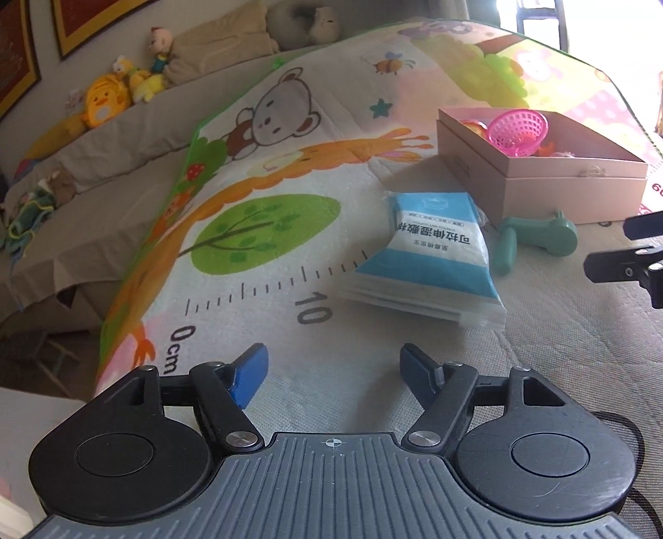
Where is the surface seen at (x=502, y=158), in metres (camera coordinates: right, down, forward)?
(0.134, -0.091, 0.207)

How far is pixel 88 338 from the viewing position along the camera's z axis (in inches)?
37.21

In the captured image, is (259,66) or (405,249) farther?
(259,66)

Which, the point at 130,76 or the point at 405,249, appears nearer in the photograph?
the point at 405,249

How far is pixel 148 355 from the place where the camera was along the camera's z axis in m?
0.20

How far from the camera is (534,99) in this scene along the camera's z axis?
417 millimetres

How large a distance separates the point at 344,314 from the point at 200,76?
123.0cm

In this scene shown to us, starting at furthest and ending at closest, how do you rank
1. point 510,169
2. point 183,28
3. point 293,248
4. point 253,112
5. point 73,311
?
point 183,28 → point 73,311 → point 253,112 → point 293,248 → point 510,169

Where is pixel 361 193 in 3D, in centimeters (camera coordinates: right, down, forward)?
(3.2, -8.7, 33.1)

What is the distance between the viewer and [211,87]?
0.99 meters

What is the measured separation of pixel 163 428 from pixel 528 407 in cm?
9.1

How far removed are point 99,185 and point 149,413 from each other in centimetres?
154.8

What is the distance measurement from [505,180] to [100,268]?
98.4 centimetres

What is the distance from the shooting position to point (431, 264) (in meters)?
0.17

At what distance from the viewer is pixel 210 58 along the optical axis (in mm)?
939

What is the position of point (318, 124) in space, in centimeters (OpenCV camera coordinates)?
(-3.0, -31.3, 59.9)

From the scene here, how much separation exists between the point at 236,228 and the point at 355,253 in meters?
0.14

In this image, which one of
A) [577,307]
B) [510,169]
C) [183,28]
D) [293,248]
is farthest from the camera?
[183,28]

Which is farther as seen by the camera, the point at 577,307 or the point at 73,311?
the point at 73,311

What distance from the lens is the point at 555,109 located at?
0.40m

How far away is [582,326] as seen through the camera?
15.4 centimetres

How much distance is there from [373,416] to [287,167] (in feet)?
1.25

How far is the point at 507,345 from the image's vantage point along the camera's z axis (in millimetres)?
161
